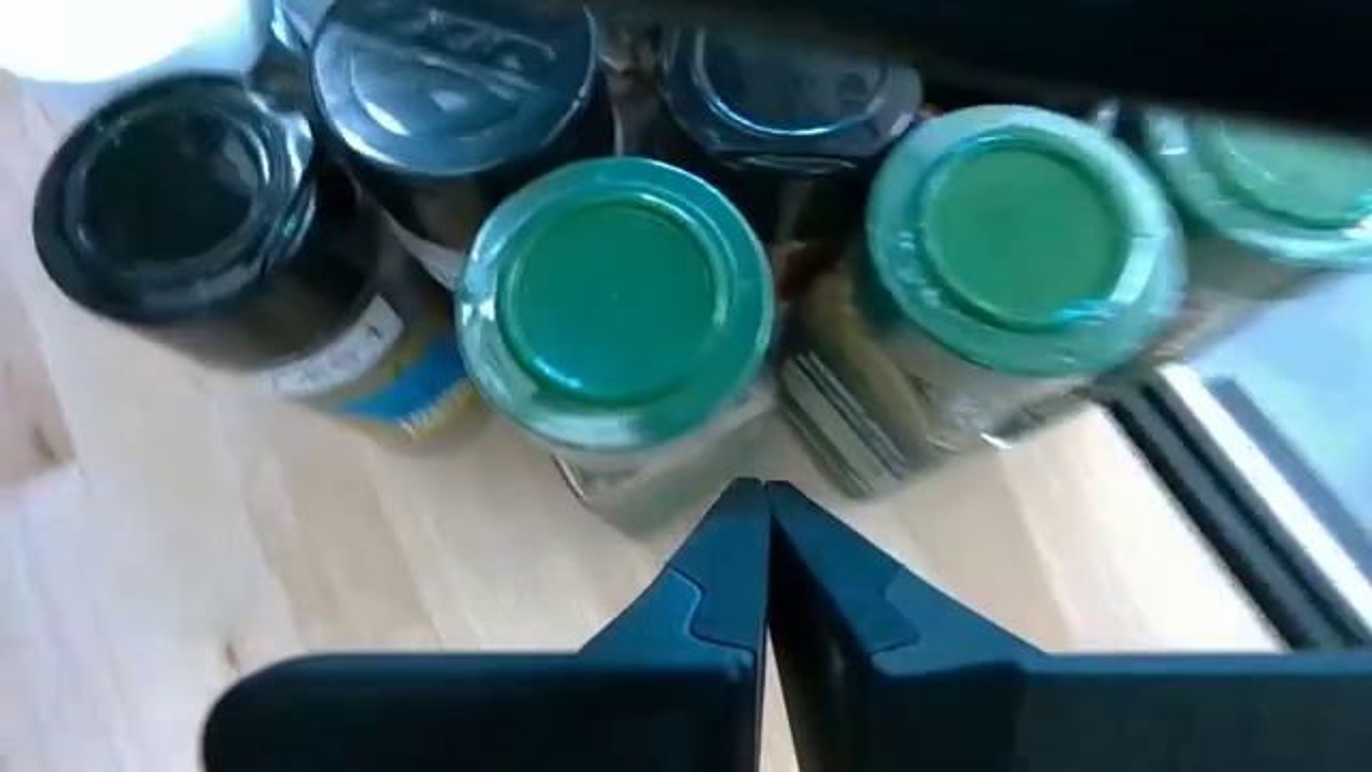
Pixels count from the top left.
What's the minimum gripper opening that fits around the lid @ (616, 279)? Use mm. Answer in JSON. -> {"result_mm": 42}
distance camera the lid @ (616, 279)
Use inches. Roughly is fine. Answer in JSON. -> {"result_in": 4}
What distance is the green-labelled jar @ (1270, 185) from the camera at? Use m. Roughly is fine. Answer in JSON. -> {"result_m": 0.10}
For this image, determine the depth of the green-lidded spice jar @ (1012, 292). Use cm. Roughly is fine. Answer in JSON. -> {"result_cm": 10}
